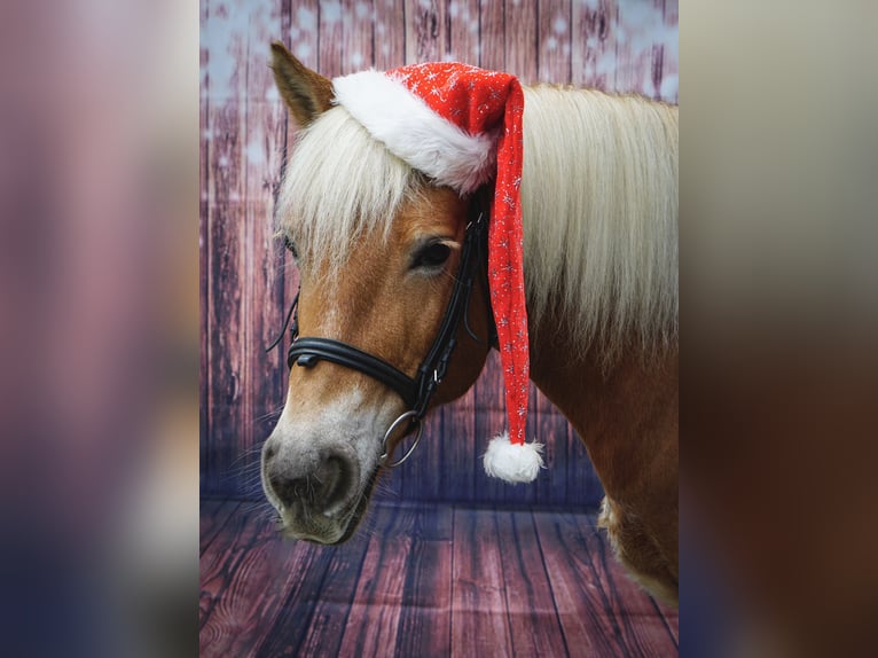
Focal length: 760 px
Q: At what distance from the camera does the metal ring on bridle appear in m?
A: 0.900m
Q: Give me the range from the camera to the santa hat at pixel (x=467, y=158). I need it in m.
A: 0.911m
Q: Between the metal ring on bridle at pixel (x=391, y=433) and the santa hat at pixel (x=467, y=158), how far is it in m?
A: 0.343m
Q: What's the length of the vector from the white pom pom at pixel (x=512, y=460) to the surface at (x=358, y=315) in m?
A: 0.252m
